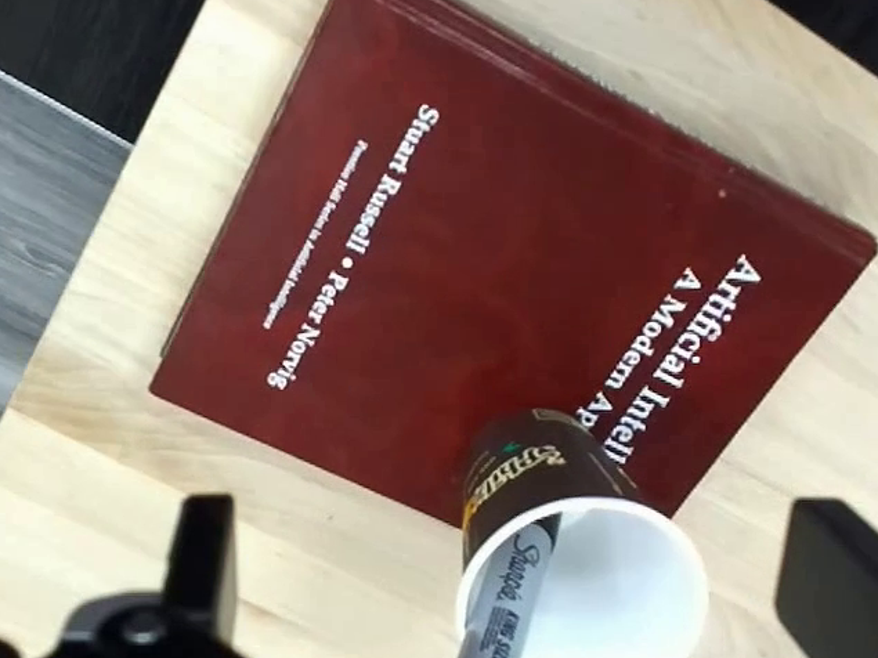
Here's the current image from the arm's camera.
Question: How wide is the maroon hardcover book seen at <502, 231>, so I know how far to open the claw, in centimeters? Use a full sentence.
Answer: The width across the maroon hardcover book seen at <502, 231> works out to 24.0cm.

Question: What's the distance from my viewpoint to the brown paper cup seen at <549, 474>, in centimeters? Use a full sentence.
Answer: The distance between the lens and the brown paper cup seen at <549, 474> is 37.0cm.

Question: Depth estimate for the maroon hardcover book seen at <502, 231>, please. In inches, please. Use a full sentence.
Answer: The maroon hardcover book seen at <502, 231> has a depth from the camera of 16.1in.

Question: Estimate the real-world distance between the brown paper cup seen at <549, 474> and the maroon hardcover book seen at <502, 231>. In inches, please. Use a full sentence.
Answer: The 3D distance between the brown paper cup seen at <549, 474> and the maroon hardcover book seen at <502, 231> comes to 4.1in.

